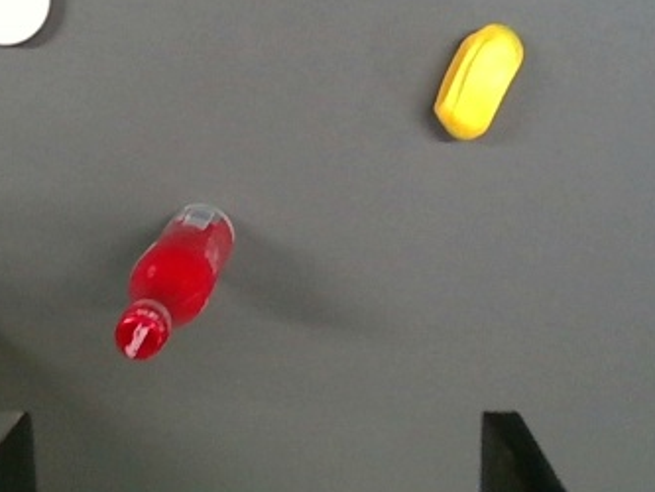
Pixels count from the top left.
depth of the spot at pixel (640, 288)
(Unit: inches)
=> About 23.8 inches.
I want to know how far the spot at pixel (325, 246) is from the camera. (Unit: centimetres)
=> About 59.2 centimetres.
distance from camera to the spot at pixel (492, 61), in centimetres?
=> About 50.6 centimetres.
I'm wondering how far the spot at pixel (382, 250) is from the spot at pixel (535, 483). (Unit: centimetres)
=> About 47.7 centimetres.
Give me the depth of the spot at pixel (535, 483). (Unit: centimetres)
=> About 11.7 centimetres.
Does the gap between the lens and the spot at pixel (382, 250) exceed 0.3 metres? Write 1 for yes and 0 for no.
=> 1
